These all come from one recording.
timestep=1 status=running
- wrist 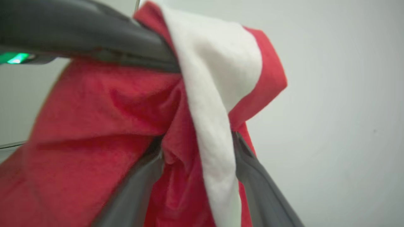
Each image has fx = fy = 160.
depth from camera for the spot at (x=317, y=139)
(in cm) 50.3 centimetres
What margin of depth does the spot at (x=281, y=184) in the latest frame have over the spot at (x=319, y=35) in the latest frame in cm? 13.0 centimetres
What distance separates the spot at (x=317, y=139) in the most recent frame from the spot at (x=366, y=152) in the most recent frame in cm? 13.2 centimetres
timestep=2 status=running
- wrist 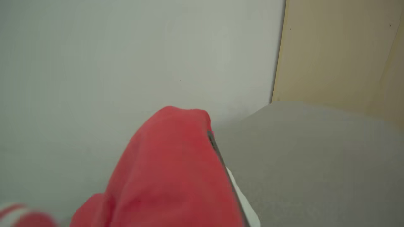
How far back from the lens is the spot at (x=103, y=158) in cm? 50.4 centimetres
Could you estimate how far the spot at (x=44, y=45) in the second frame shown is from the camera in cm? 33.5 centimetres
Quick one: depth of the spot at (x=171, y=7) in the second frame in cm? 47.6 centimetres
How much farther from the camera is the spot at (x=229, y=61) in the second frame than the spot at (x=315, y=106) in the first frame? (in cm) 20.9 centimetres
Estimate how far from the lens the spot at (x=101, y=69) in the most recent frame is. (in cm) 42.0 centimetres
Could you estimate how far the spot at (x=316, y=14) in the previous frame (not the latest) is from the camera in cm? 45.6 centimetres
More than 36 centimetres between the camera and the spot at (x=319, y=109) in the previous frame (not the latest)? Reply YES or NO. YES
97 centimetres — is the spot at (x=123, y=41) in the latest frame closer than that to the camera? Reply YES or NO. YES
